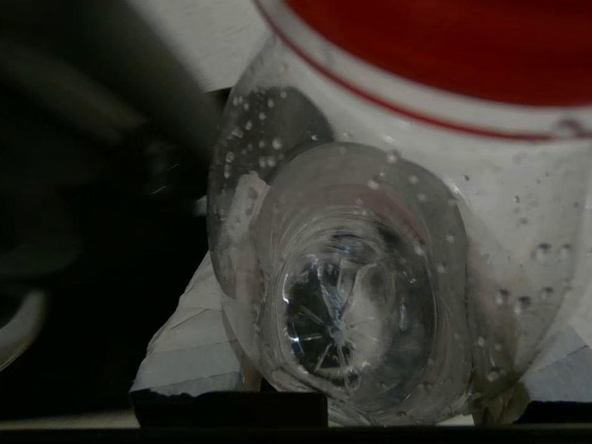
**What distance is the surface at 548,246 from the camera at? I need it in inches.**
8.9

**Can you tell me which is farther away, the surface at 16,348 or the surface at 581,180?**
surface at 16,348

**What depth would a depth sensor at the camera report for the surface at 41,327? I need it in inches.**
11.8

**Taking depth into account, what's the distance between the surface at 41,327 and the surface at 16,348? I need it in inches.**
1.0

